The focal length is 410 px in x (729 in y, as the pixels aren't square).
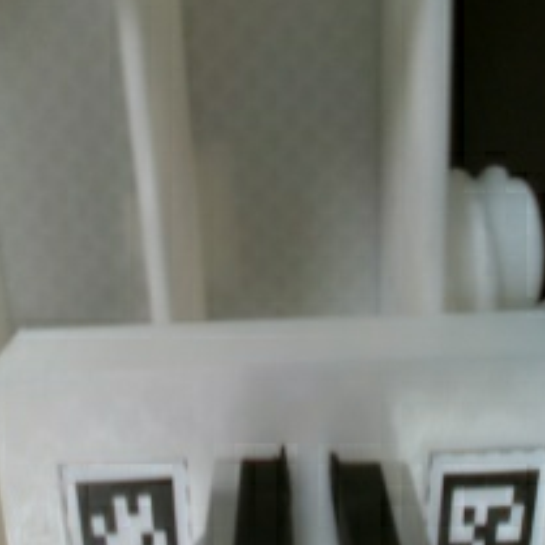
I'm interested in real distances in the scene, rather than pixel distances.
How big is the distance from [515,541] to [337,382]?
1.50 inches

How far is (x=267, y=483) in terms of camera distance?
6.7 cm

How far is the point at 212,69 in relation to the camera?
12.1 centimetres

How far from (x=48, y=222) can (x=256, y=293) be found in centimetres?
6.7

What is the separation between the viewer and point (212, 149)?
125mm

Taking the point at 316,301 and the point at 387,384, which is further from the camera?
the point at 316,301

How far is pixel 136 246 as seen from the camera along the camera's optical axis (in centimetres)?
13.3

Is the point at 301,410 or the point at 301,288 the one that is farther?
the point at 301,288

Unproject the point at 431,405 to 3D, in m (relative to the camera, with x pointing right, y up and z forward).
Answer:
(0.027, -0.013, 0.070)

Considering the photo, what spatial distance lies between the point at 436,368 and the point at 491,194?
0.040m

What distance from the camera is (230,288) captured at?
134mm

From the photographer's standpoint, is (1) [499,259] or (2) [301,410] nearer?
(2) [301,410]

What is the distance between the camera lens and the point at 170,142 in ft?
0.332

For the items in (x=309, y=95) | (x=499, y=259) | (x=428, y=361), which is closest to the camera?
(x=428, y=361)

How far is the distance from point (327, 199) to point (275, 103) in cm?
2.3

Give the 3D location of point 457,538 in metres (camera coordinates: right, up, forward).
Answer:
(0.034, -0.027, 0.075)

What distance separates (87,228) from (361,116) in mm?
87

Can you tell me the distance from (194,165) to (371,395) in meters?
0.074

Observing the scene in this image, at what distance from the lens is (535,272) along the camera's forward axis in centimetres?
9.3

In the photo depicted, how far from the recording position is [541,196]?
128mm

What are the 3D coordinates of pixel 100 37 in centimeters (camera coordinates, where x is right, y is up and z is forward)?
(-5.0, 3.8, 12.1)

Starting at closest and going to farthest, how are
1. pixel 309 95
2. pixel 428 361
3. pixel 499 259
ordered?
pixel 428 361 < pixel 499 259 < pixel 309 95

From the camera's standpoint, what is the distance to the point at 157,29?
0.313ft
